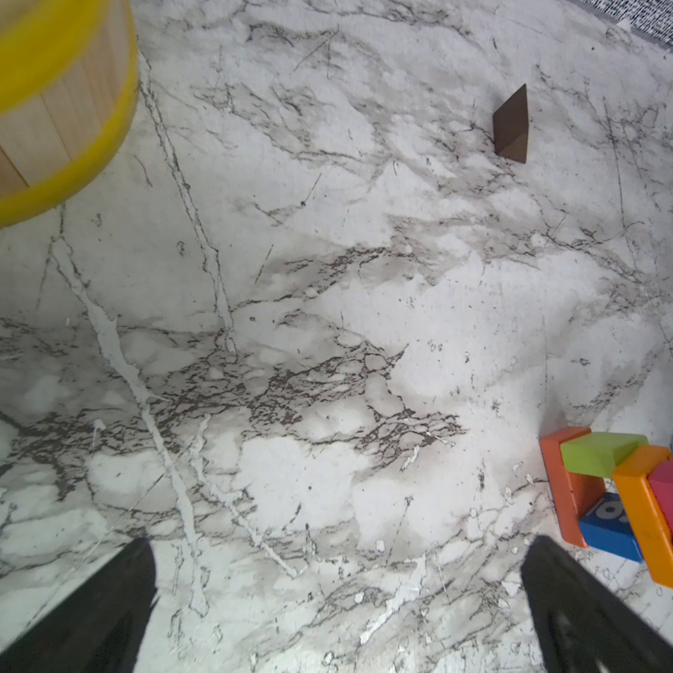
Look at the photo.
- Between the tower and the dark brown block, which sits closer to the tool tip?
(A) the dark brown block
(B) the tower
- B
